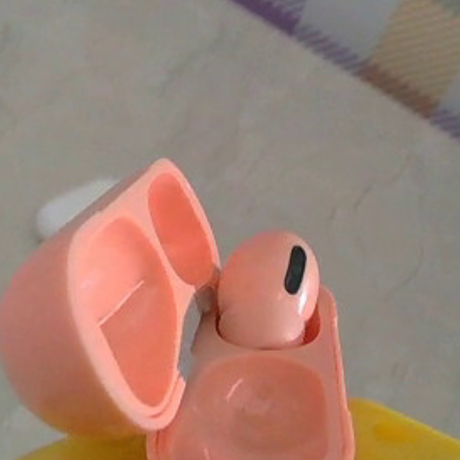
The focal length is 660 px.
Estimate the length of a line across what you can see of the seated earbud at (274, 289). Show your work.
Physical size ≈ 1.5 cm
Edges: (218, 289), (319, 289)
Size in the image = 319 − 218 = 101 px
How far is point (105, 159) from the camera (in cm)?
42.0
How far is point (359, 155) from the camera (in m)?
0.534
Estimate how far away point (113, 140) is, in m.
0.436
